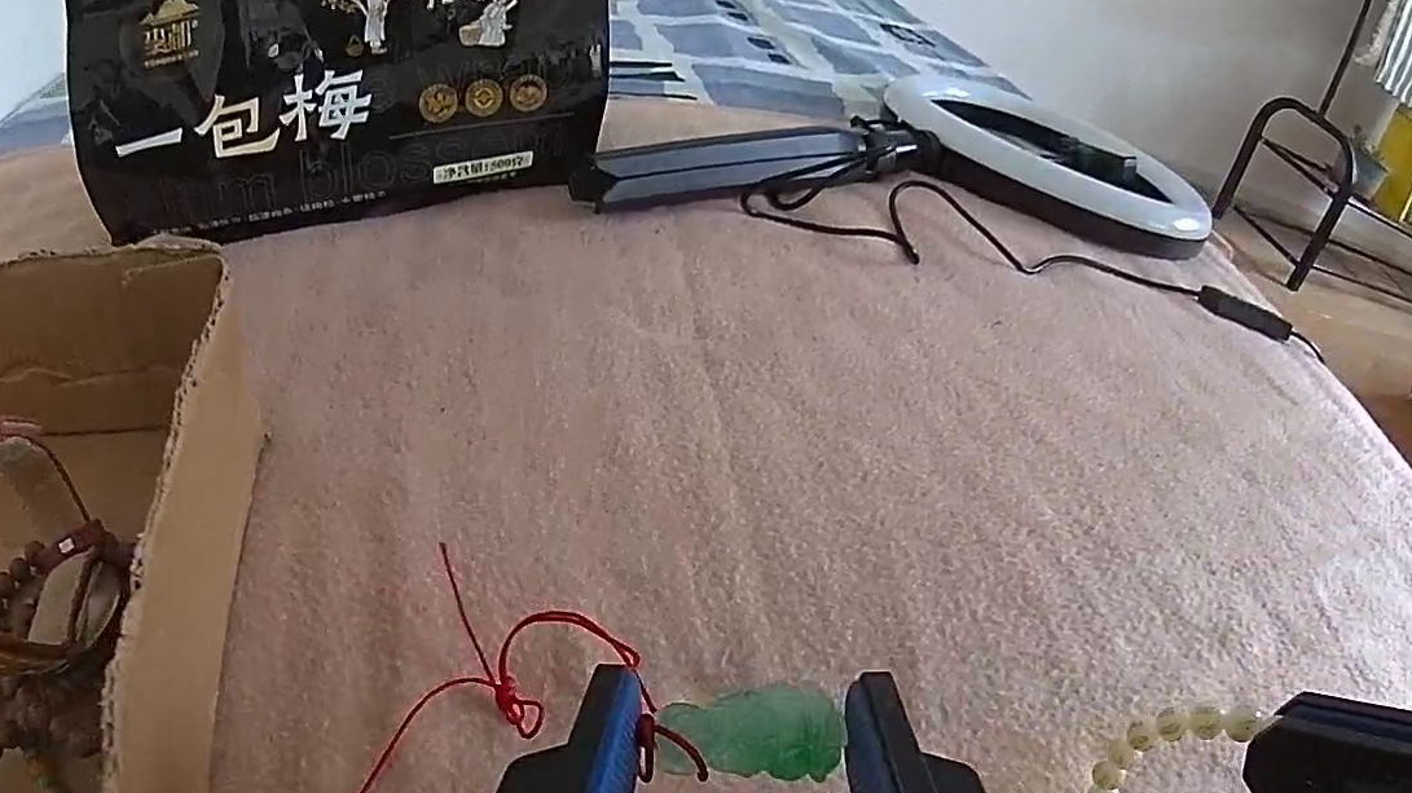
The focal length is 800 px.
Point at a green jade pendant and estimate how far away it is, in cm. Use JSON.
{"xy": [757, 734], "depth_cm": 11.6}
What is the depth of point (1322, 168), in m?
1.44
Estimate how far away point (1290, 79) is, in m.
1.55
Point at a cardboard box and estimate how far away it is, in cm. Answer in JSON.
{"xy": [183, 502], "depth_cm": 12.9}
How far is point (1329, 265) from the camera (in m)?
1.62
